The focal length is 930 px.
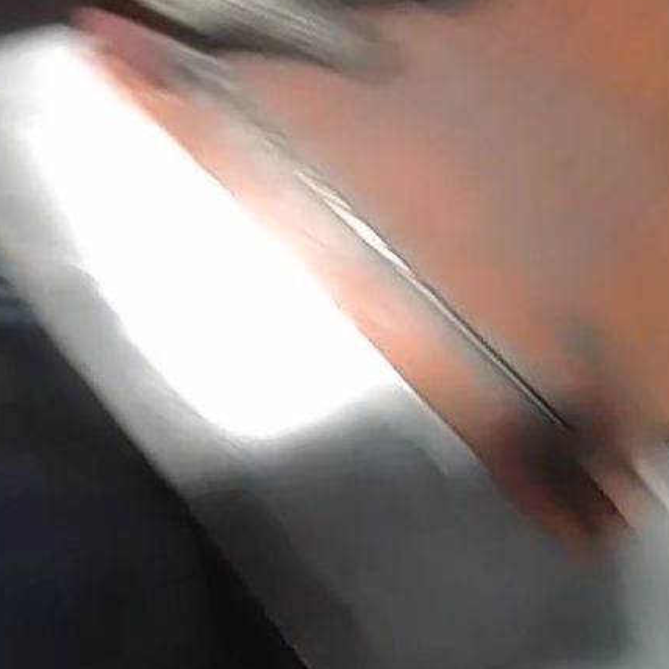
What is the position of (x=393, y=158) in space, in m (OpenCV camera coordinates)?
(0.026, -0.077, 0.403)

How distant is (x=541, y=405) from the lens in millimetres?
396

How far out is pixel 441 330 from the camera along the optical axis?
40.3 cm

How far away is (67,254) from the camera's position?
412 mm

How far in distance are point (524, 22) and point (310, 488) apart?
0.23m

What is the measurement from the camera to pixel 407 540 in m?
0.41

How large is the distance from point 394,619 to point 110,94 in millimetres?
255

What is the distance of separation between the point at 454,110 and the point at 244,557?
0.21 metres

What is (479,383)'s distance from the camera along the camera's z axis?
0.40m

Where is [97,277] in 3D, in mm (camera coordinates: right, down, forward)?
(-104, -26, 410)

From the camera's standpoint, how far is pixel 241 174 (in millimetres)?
407

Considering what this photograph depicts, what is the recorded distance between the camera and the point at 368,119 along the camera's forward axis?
0.40 m

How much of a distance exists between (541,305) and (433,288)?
0.05 m

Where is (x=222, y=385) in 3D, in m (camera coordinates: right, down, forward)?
(-0.048, 0.021, 0.408)

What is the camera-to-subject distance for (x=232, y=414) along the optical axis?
409 millimetres

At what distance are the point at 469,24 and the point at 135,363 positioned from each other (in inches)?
8.25

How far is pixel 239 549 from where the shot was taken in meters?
0.41

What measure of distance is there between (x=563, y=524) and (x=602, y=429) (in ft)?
0.14
